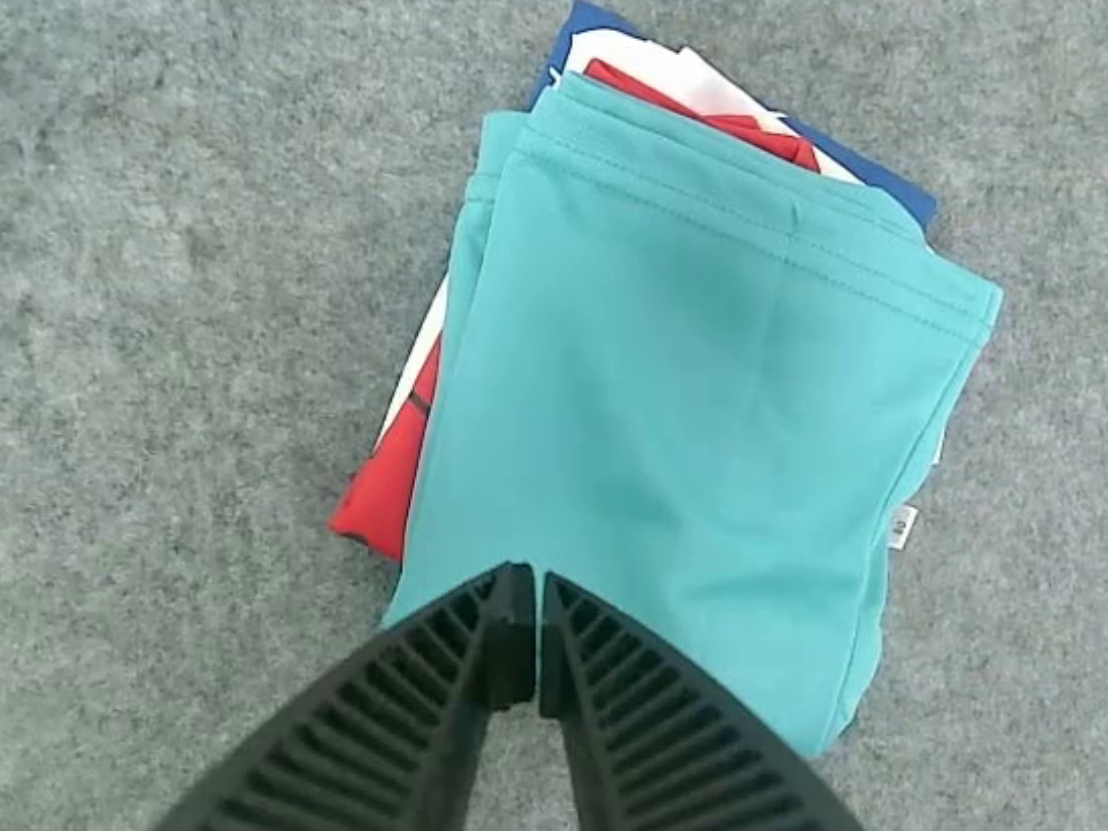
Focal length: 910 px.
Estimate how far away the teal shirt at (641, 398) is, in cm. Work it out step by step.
True size: about 14.4 cm
Opposite edges: (443, 337), (918, 485)
Apparent size = sqrt((918 - 443)^2 + (485 - 337)^2) = 498 px
Distance from the camera = focal length * true size / apparent size = 910 * 14.4 / 498 = 26.3 cm
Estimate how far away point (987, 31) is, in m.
0.36
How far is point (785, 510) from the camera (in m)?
0.26
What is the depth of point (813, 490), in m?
0.26
